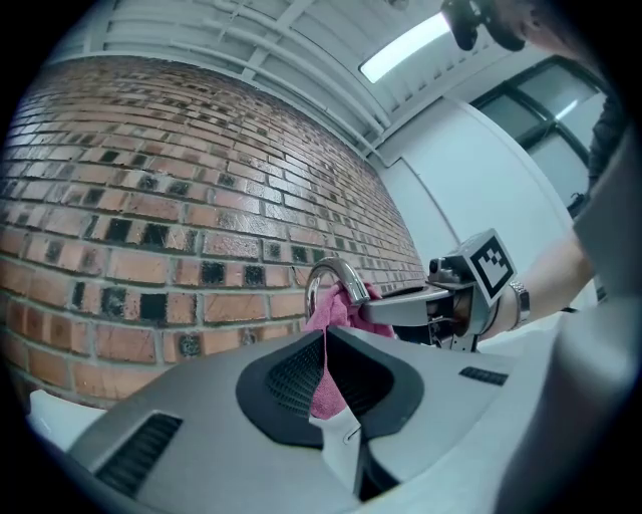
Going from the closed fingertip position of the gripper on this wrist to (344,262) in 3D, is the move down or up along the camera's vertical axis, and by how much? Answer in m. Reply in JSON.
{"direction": "up", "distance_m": 0.044}

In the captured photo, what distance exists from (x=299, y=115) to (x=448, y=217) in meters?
1.510

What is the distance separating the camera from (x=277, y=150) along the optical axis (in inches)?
20.50

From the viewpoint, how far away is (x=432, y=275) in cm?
18.5

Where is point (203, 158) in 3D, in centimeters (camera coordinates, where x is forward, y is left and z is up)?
(29.5, 31.4, 25.6)

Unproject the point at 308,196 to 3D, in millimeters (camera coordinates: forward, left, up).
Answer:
(523, 51, 213)

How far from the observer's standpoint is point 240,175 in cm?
35.9

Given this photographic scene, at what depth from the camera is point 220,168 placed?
322mm

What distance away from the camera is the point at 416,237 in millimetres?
1334

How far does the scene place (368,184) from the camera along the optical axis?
3.746ft

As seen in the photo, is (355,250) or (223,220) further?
(355,250)

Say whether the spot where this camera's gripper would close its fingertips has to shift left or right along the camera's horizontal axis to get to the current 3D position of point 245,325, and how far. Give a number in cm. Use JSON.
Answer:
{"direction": "left", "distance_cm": 14.7}

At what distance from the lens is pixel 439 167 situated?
1.157m

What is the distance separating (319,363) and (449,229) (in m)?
1.554

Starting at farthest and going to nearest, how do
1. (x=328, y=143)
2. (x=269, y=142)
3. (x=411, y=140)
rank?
(x=411, y=140)
(x=328, y=143)
(x=269, y=142)

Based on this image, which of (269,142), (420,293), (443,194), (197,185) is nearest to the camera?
(420,293)

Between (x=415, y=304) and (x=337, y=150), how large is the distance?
124.7cm

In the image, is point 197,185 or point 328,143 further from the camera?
point 328,143

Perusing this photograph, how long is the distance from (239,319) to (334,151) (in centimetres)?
117.1

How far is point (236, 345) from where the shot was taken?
8.48 inches

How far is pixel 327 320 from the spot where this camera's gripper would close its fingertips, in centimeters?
3.4

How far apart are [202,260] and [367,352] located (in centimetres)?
29.5

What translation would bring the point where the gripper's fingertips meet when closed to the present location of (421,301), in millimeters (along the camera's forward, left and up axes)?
(28, -96, 5)

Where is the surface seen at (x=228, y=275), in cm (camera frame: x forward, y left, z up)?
(25.6, 17.7, -3.8)

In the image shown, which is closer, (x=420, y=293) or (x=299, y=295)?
(x=420, y=293)

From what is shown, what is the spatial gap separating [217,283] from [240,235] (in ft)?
0.377

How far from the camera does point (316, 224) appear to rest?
19.15 inches
